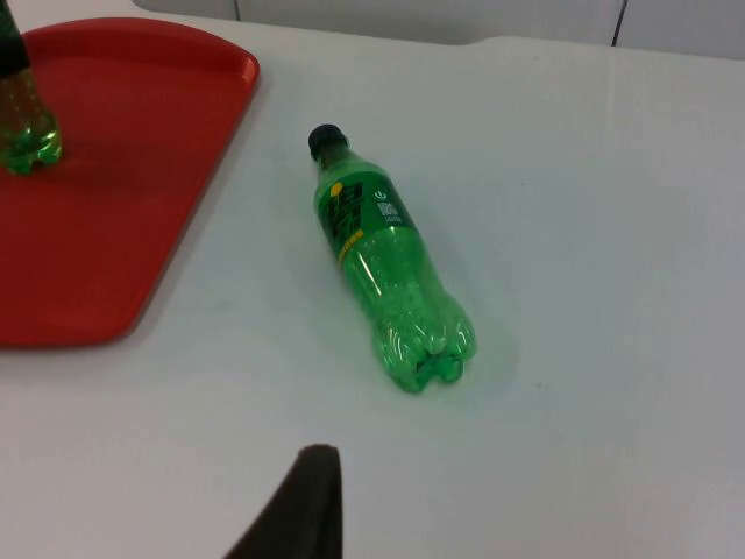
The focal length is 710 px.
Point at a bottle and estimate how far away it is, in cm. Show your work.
Pixel: (423, 331)
Endpoints: (346, 276), (419, 235)
Span in the image = √((419 - 346)² + (276 - 235)²) = 84 px
Physical span ≈ 5.6 cm
Depth = focal length × physical span / span in the image = 710 × 5.6 / 84 = 47.3 cm
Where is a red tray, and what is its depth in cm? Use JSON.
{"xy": [148, 96], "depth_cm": 66.5}
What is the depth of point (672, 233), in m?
0.547
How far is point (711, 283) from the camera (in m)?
0.514
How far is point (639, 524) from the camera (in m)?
0.400
